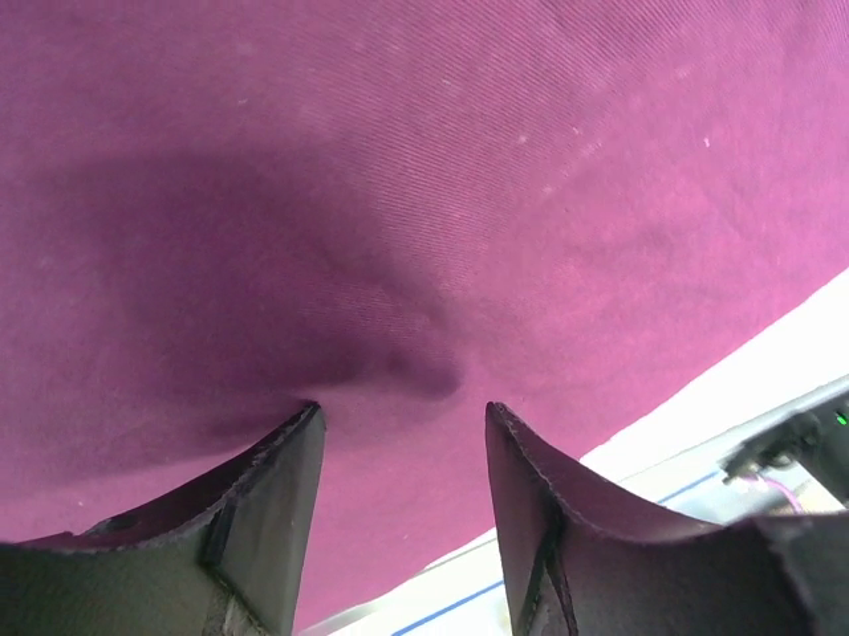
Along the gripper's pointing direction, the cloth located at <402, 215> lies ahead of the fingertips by 0.01 m.
